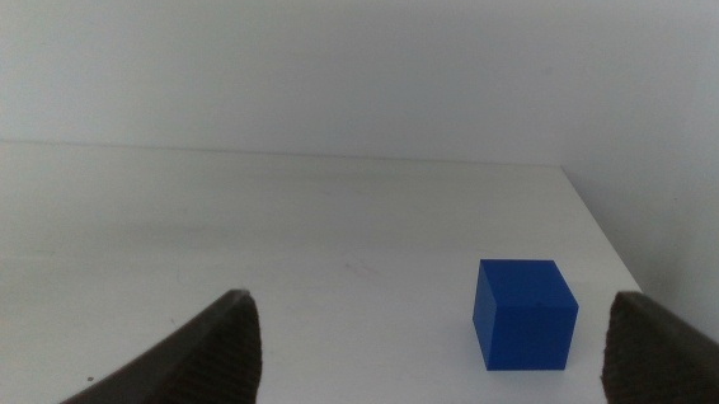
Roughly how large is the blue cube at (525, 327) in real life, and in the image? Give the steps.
Real size ≈ 6.8 cm
Edge pixels: (525, 259), (525, 370)
Size in the image = 370 - 259 = 111 px
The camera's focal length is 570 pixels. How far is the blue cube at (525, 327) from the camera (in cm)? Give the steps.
Distance from the camera = focal length · real size / size in the image = 570 · 6.8 / 111 = 34.9 cm
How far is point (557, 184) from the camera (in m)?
0.619
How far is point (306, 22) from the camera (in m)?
0.594
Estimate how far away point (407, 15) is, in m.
0.592
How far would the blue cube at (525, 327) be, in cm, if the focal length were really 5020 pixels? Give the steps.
Distance from the camera = focal length · real size / size in the image = 5020 · 6.8 / 111 = 307.5 cm
